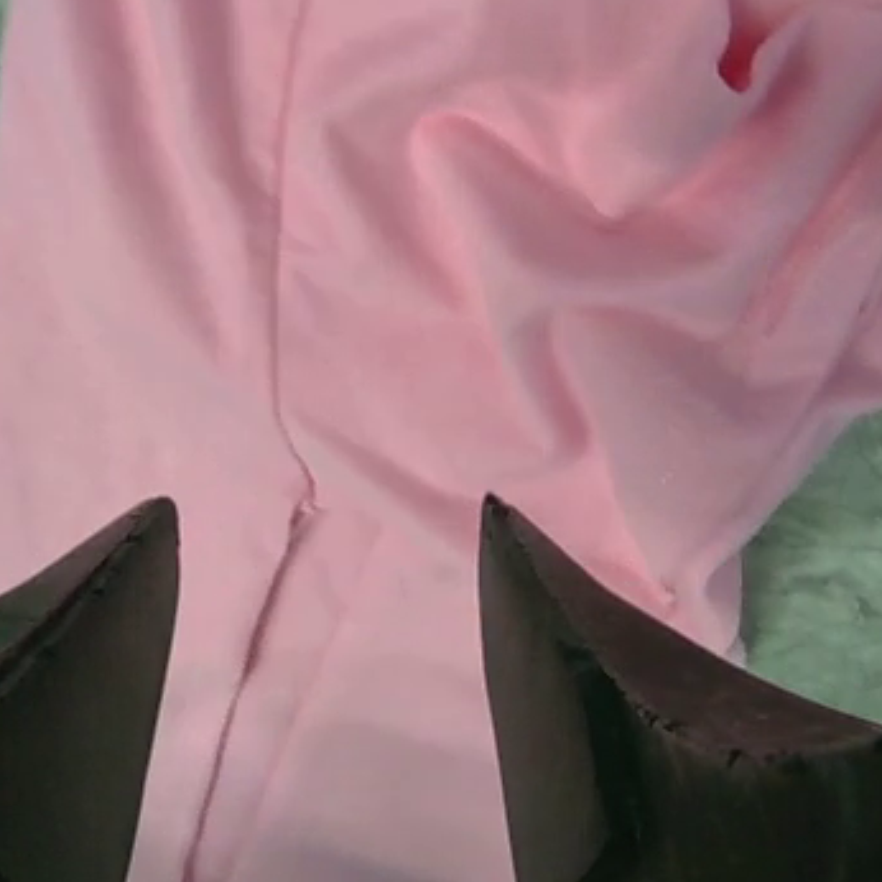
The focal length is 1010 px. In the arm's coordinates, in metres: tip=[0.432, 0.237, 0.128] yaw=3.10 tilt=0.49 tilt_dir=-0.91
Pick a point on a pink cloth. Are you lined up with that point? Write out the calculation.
Pink cloth: pixel (556, 149)
Going straight down, the gripper lands at: (491, 261)
Offset right in the picture ~ 0.013 m
Offset up in the picture ~ 0.029 m
Picture right, in the arm's axes = (cos(yaw), sin(yaw)) = (cos(3.10), sin(3.10)) = (-0.999, 0.042)
Picture up, in the arm's axes = (-sin(yaw), cos(yaw)) = (-0.042, -0.999)
Move = offset right * picture right + offset up * picture up = 0.013 * (-0.999, 0.042) + 0.029 * (-0.042, -0.999) = (-0.014, -0.028) m
Target = tip + move = (0.432, 0.237) + (-0.014, -0.028) = (0.418, 0.209) m
Distance to move = sqrt((-0.014)**2 + (-0.028)**2) = 0.031 m
Lined up (within 0.02 m)? 0.031 >= 0.02, so no
